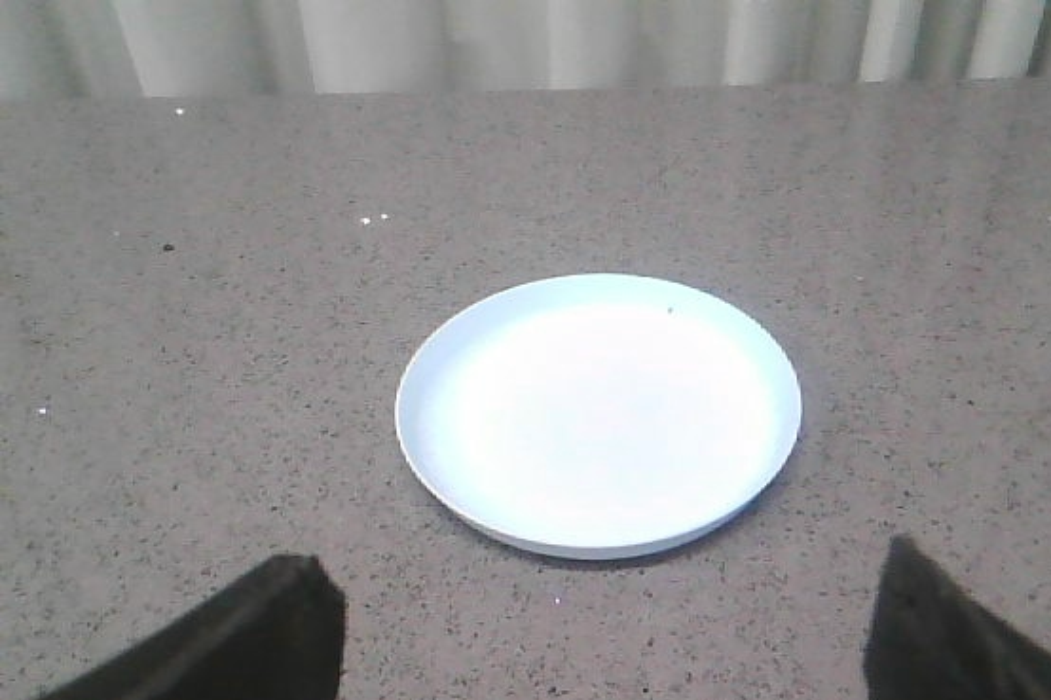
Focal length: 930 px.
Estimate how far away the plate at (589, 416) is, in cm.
41.4
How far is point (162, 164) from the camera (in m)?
0.63
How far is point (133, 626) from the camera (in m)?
0.36
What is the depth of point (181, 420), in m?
0.44
